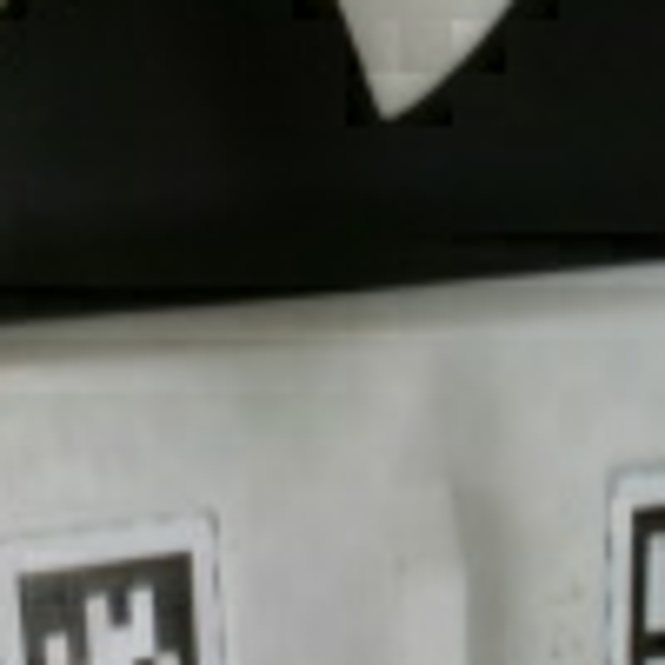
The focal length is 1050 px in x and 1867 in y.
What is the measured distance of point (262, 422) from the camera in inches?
5.00

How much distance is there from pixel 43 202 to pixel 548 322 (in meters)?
0.06

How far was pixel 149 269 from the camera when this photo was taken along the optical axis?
136mm

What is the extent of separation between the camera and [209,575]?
12.9cm

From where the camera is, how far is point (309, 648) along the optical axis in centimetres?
13.1

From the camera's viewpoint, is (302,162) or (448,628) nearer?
(448,628)

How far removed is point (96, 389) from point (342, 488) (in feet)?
0.10

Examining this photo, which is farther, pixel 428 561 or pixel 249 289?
pixel 249 289

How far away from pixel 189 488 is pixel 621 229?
5.9 cm

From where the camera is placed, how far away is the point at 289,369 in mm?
126

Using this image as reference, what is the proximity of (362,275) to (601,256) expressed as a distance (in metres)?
0.03

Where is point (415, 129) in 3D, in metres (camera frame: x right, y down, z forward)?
(0.011, -0.014, 0.134)

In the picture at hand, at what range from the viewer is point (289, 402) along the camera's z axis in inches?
4.99

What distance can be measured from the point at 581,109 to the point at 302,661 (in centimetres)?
5.3

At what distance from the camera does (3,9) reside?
131mm

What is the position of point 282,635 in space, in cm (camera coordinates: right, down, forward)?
(-0.6, 2.1, 13.1)

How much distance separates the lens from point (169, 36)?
0.13 meters

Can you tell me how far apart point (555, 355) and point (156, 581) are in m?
0.05

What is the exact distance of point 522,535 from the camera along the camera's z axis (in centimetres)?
12.9

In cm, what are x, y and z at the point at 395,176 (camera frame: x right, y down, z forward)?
(0.8, -1.1, 13.5)
